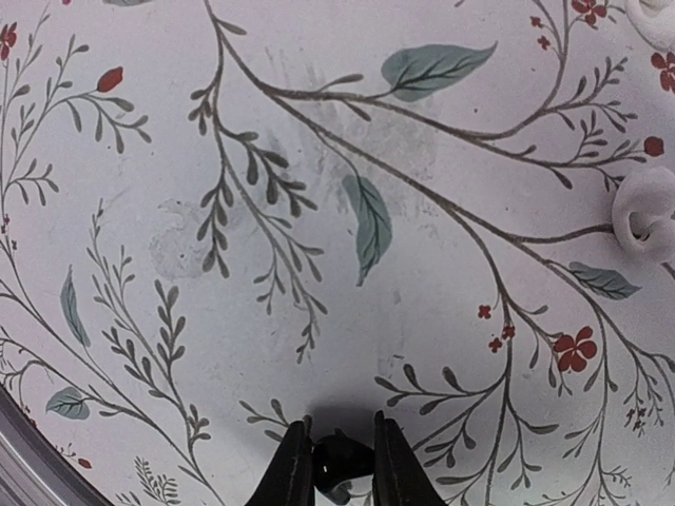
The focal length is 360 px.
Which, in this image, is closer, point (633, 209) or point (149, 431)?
point (633, 209)

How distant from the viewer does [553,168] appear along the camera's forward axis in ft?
0.266

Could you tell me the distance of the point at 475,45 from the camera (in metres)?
0.079

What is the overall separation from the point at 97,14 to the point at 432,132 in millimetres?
119

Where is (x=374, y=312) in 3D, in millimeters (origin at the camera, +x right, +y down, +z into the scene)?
(9, 16, 91)

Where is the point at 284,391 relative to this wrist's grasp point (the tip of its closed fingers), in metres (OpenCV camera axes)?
(-0.017, -0.012, 0.003)

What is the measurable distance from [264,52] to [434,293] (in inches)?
3.04

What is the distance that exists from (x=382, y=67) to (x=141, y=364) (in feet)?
0.369

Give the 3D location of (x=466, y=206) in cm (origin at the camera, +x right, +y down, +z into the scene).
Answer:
(3.2, -1.1, 8.5)

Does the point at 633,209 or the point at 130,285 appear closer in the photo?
the point at 633,209

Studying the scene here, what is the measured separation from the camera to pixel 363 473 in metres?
0.094

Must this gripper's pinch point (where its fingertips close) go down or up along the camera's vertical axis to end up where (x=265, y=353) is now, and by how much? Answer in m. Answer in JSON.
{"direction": "up", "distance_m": 0.024}

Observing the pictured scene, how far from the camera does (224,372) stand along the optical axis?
97 mm

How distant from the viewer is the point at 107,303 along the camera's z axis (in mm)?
99

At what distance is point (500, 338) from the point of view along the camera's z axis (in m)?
0.089

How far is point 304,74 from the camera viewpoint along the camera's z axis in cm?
8.4

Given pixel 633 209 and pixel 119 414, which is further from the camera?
pixel 119 414

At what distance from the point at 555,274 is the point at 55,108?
167 mm

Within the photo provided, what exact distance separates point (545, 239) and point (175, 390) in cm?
11.7

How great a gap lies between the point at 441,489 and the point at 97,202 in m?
0.143

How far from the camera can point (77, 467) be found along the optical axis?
0.114m

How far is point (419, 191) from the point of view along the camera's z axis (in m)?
0.086

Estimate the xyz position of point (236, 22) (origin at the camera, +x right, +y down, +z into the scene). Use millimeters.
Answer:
(-28, -63, 83)

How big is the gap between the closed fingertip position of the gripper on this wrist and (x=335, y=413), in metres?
0.007

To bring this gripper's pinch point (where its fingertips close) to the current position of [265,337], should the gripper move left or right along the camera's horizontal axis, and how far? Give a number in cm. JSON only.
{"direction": "left", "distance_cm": 2.1}
